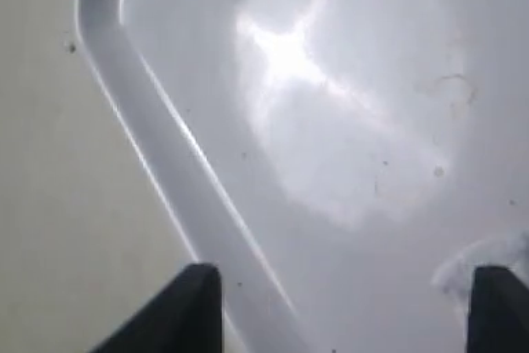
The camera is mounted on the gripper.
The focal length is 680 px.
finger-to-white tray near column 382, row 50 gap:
8.2 cm
